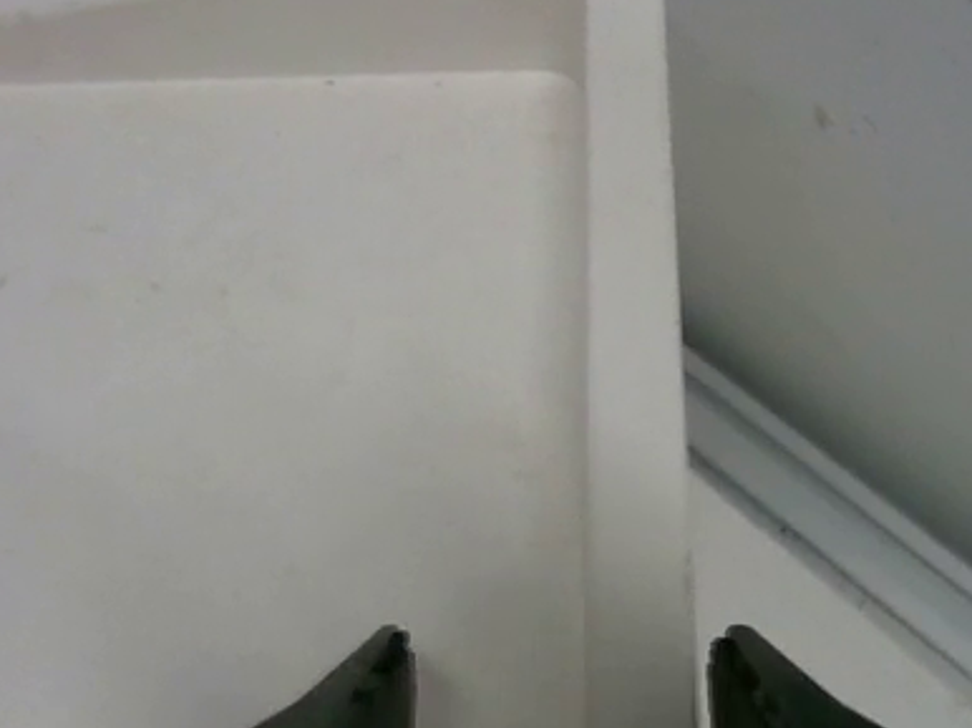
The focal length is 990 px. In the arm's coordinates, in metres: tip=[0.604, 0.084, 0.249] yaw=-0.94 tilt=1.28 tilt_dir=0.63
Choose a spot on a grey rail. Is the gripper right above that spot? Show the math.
Grey rail: pixel (938, 590)
Where the gripper would land: (559, 665)
Gap right in the image ≈ 0.169 m
Gap up in the image ≈ 0.109 m
Image right, in the arm's axes = (cos(yaw), sin(yaw)) = (cos(-0.94), sin(-0.94)) = (0.590, -0.808)
Image up, in the arm's axes = (-sin(yaw), cos(yaw)) = (0.808, 0.590)
Move = gap right × image right + gap up × image up = 0.169 × (0.590, -0.808) + 0.109 × (0.808, 0.590) = (0.188, -0.072) m
Goal = tip + move = (0.604, 0.084) + (0.188, -0.072) = (0.792, 0.012) m
Length of the move = √(0.188² + (-0.072)²) = 0.201 m
Lined up (within 0.02 m)? 0.201 ≥ 0.02, so no
